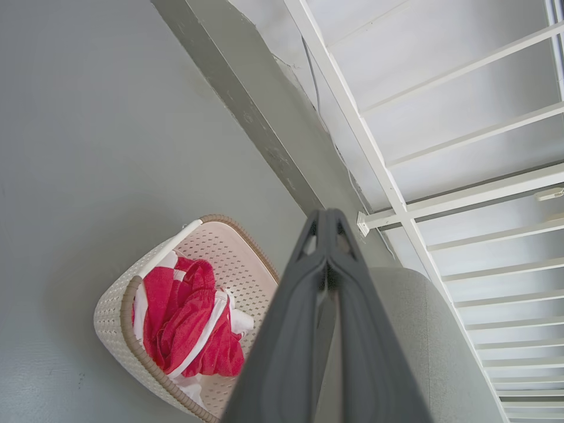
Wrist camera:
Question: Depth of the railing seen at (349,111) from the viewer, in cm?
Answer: 77.1 cm.

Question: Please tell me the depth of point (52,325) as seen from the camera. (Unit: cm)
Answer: 38.3 cm.

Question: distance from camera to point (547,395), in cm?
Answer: 128.9 cm.

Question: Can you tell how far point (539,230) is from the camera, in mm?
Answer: 837 mm.

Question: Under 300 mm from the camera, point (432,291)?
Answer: No.

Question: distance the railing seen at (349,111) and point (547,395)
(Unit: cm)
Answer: 178.0 cm.

